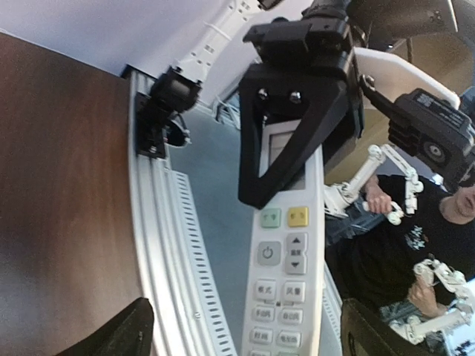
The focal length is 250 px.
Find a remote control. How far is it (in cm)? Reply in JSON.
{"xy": [286, 285], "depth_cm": 10.7}
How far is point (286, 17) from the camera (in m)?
0.59
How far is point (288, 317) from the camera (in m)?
0.10
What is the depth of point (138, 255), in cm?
32.7
